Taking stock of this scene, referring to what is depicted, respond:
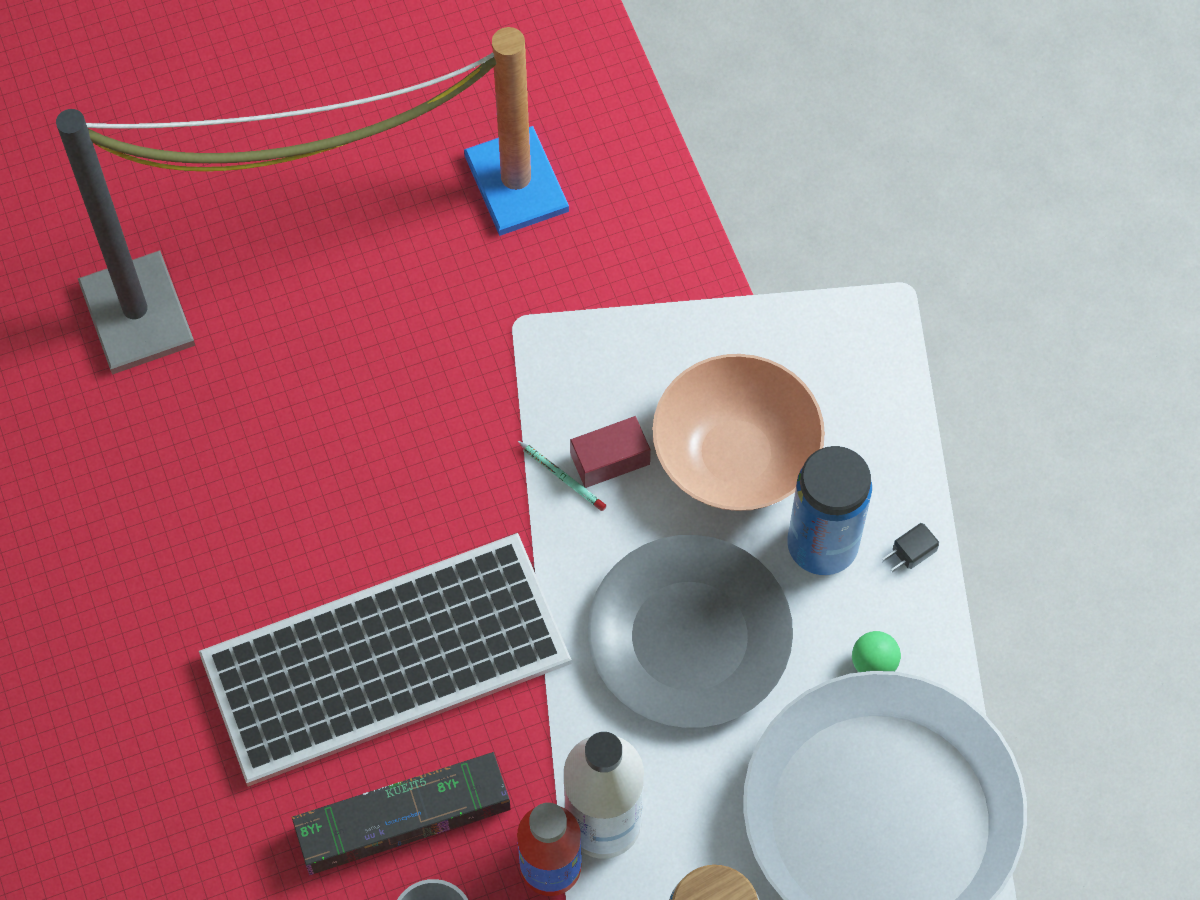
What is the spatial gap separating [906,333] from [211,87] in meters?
0.717

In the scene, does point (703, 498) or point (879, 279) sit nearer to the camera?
point (703, 498)

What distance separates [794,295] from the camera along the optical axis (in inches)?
98.66

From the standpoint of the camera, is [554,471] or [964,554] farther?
[964,554]

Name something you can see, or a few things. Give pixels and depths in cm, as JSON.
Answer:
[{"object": "bottle", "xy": [605, 793], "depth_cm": 214.2}, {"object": "block", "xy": [610, 451], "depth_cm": 240.1}]

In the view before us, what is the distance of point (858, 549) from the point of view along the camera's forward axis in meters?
2.384

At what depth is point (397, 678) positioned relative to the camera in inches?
91.82

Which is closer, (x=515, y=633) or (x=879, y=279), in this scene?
(x=515, y=633)

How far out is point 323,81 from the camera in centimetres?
260.5

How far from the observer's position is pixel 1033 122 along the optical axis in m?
3.560

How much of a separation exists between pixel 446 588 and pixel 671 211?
44.2 centimetres

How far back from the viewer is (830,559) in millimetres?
2350

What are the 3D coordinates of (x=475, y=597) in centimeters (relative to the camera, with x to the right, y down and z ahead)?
(-11.0, 13.1, 236.6)

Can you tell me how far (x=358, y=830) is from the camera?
89.05 inches

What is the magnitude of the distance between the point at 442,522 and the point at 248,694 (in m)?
0.236

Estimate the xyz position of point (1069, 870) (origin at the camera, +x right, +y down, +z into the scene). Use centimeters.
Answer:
(55.2, 49.5, 314.1)

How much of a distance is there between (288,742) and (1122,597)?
4.375 ft

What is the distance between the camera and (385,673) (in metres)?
2.335
